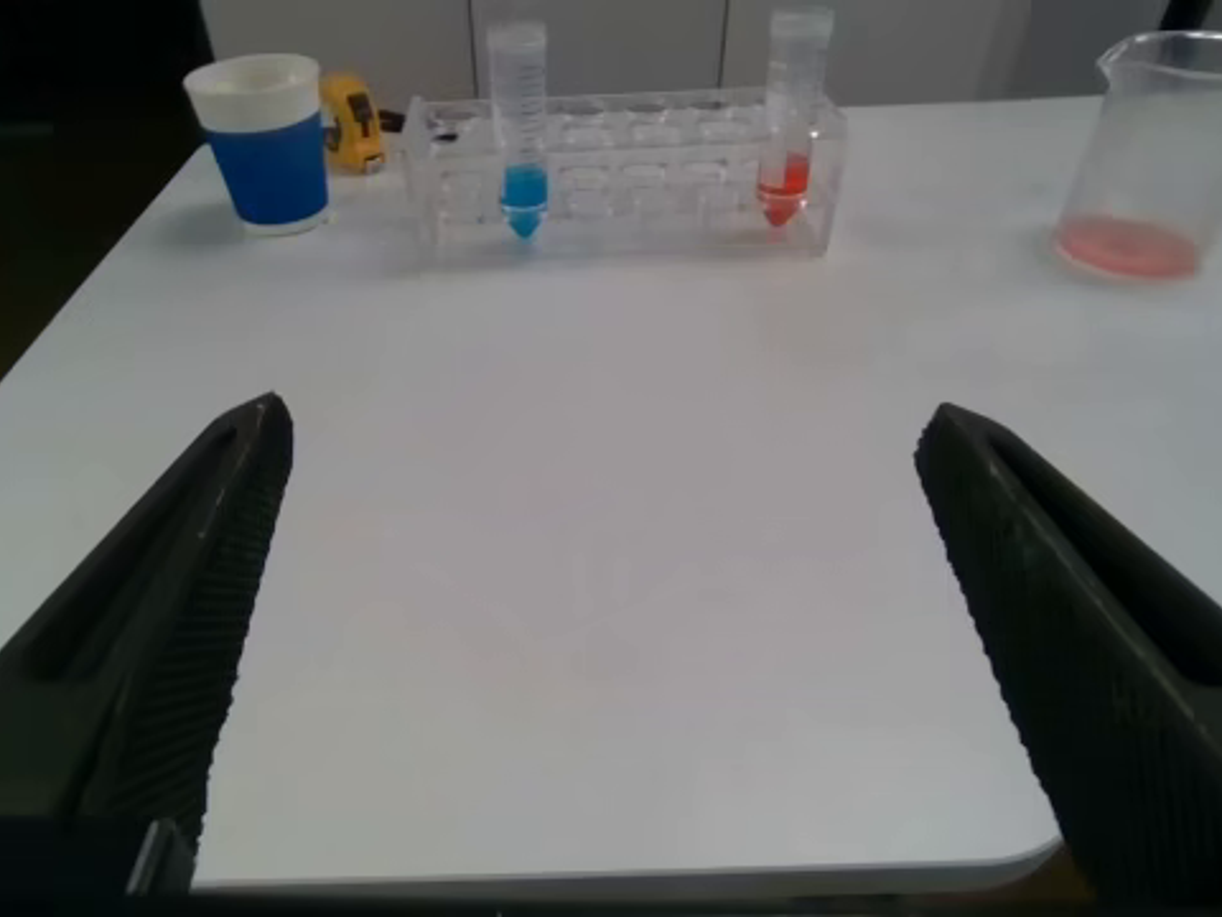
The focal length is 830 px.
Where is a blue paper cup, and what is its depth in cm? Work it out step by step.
Location: (255, 100)
Endpoints: (249, 58), (263, 233)
Size in the image = √((263 - 249)² + (233 - 58)²) = 176 px
Physical size ≈ 10.6 cm
Depth = focal length × physical size / size in the image = 830 × 10.6 / 176 = 50.0 cm
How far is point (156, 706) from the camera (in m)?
0.076
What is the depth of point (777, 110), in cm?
43.3
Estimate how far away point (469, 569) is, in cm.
30.3
